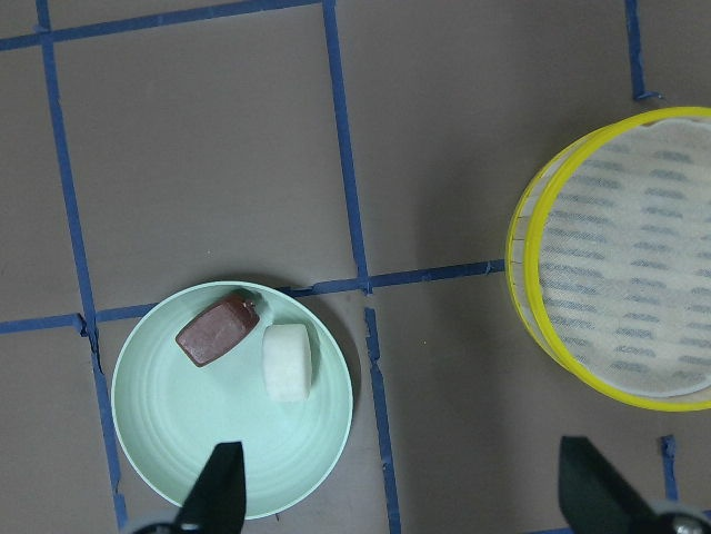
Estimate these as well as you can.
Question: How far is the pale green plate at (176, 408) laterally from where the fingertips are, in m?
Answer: Left 0.174 meters.

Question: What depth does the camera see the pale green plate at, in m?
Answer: 0.451 meters.

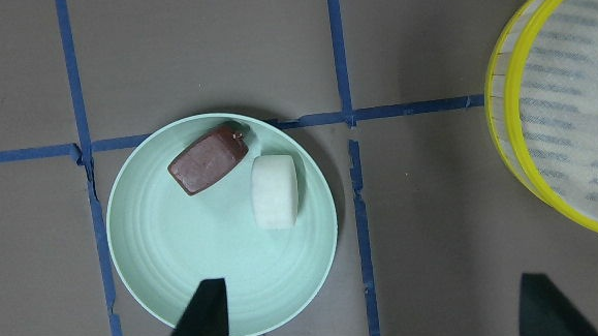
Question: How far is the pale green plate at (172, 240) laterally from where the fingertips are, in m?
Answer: Left 0.162 meters.

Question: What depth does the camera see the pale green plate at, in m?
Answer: 0.440 meters.

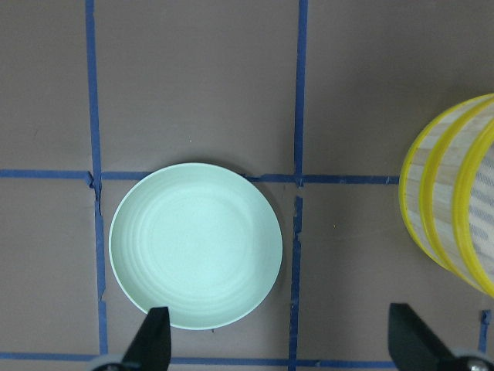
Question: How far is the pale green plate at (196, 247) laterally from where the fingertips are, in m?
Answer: Left 0.080 meters.

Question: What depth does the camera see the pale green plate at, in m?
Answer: 0.441 meters.

